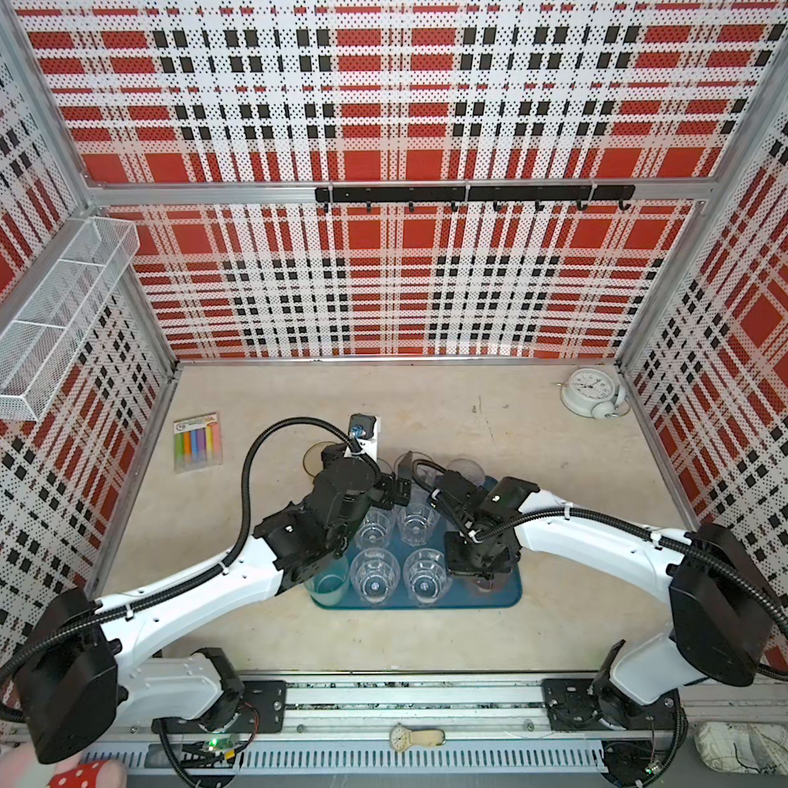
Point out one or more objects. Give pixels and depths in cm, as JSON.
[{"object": "white alarm clock", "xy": [589, 391], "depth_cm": 111.3}]
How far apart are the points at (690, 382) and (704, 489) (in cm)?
22.4
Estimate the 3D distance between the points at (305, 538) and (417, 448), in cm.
52.5
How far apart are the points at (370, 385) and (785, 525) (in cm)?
84.2
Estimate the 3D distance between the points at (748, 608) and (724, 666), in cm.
6.0
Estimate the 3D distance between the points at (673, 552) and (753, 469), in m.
0.55
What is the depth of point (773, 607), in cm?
39.9
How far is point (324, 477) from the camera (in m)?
0.56
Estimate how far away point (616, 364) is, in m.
1.25
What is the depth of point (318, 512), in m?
0.57
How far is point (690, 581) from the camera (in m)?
0.43
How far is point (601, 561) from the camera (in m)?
0.51
